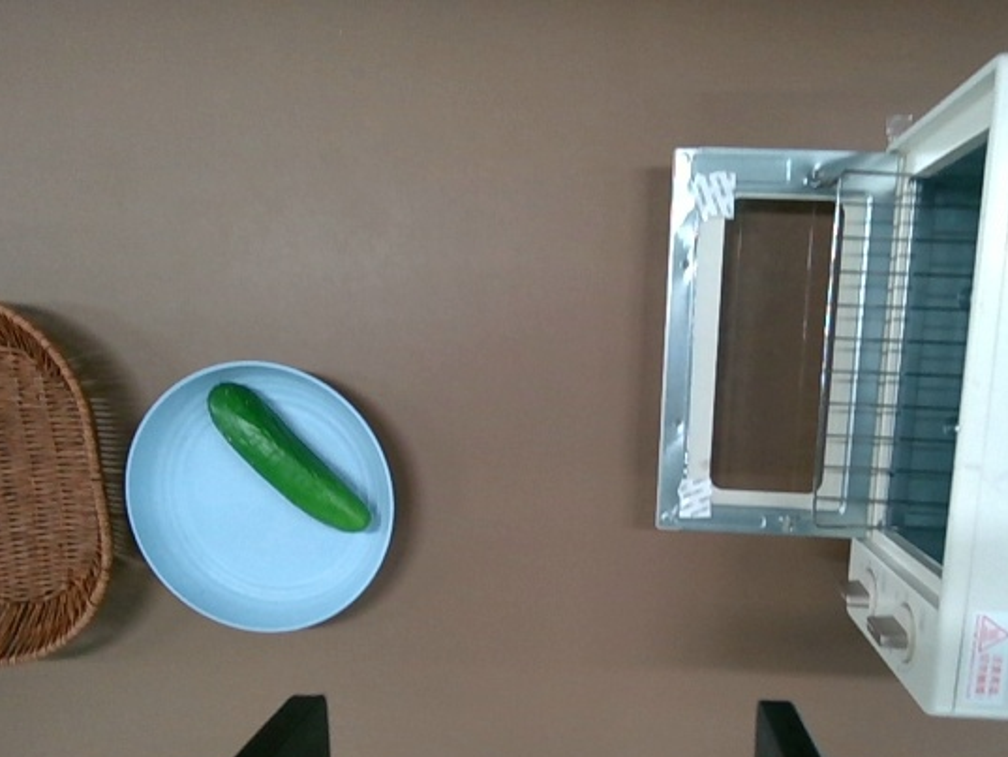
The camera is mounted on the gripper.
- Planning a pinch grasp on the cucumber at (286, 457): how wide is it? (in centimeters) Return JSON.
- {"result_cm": 4.0}
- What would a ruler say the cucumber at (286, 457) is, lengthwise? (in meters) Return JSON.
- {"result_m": 0.161}
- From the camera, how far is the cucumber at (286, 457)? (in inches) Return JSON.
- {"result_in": 22.5}
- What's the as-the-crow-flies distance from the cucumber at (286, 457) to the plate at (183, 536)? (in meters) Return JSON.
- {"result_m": 0.132}
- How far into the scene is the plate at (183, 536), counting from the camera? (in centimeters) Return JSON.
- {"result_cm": 61.1}
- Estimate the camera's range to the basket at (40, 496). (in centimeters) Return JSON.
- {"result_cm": 61.3}
